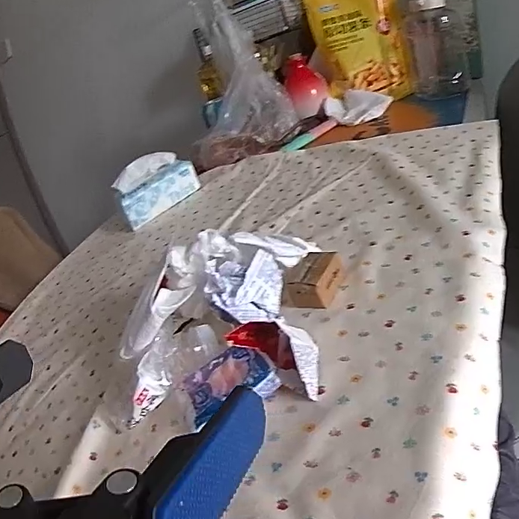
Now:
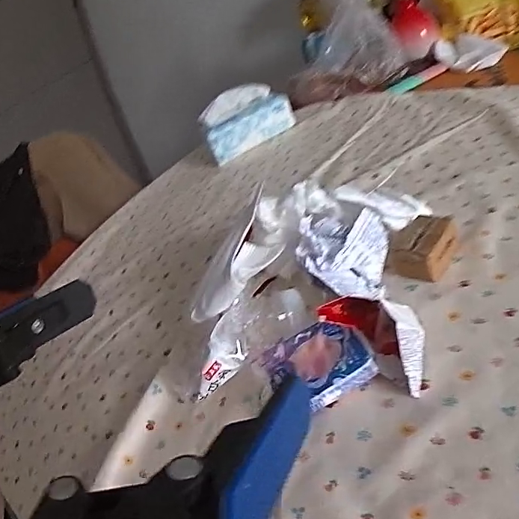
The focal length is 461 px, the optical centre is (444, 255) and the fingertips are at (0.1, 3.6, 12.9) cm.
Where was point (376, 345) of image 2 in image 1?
[278, 363]
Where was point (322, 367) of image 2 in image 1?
[233, 383]
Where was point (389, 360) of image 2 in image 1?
[289, 373]
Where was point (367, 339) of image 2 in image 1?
[270, 358]
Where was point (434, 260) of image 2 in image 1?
[323, 289]
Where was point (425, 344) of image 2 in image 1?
[319, 357]
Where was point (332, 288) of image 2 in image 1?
[237, 319]
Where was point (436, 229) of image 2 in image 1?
[322, 262]
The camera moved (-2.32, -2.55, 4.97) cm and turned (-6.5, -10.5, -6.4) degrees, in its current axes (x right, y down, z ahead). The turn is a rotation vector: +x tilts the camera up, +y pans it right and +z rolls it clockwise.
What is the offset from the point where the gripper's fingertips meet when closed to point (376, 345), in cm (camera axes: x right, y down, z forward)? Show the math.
Same point in image 1: (278, 363)
Lens distortion: significant, but it mostly cancels in the depth
With the camera's turn undone = (278, 363) rotated by (6.5, 10.5, 6.4) degrees = (363, 292)
Shift in y = 292 - 345 = -53 px
Pixels from centre = 292 - 255 = 37 px
Depth = (focal length * move down - pixels from centre * move ahead) / shift = (461 * (-2.55) - 37 * 4.97) / (-53) = (-1175.55 - 183.89) / (-53) = -1359.44 / (-53) = 25.6 cm
Right of the camera ≈ -3.8 cm
Down from the camera ≈ 5.2 cm
Offset = (right, down, depth) - fingertips = (-3.8, 5.2, 25.6) - (0.1, 3.6, 12.9) = (-3.9, 1.6, 12.7) cm
Between the fingers? no
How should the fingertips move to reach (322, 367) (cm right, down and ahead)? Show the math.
Same point in image 1: (233, 383)
Lens distortion: too large to triangulate
Depth ≈ 25.5 cm
Right of the camera ≈ -7.0 cm
Down from the camera ≈ 6.5 cm
Offset = (right, down, depth) - fingertips = (-7.0, 6.5, 25.5) - (0.1, 3.6, 12.9) = (-7.1, 2.9, 12.6) cm
Between the fingers? no
